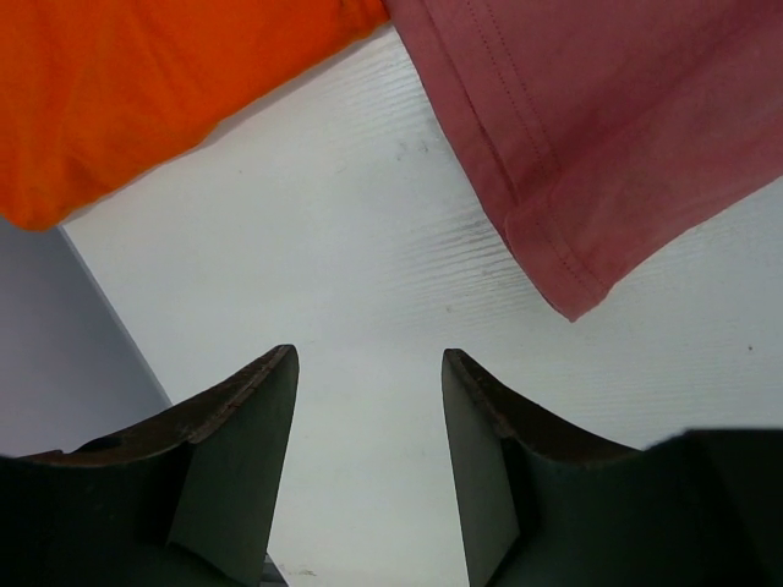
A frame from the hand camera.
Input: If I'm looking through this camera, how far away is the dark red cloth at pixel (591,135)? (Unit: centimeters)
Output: 18.6 centimetres
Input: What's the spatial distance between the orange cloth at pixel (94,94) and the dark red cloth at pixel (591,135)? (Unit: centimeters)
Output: 21.8 centimetres
